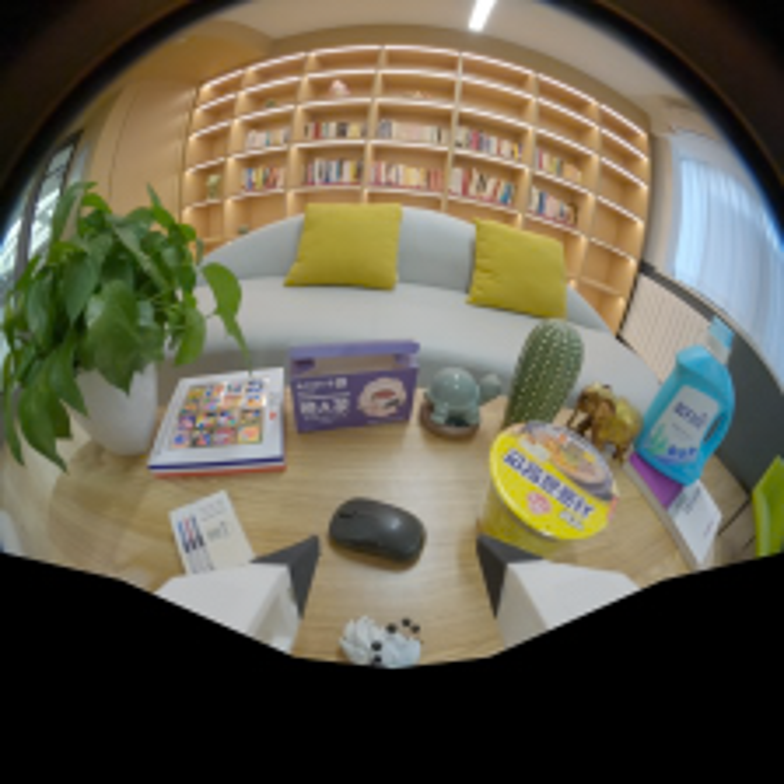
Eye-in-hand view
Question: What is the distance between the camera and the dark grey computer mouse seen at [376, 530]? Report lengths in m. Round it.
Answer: 0.26

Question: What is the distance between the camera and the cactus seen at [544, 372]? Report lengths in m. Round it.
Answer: 0.34

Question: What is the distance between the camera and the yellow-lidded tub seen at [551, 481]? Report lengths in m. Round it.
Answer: 0.24

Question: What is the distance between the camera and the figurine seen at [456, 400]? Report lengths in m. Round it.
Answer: 0.39

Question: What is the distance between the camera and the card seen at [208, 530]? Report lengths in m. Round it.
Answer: 0.24

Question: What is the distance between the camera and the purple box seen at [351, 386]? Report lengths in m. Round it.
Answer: 0.37

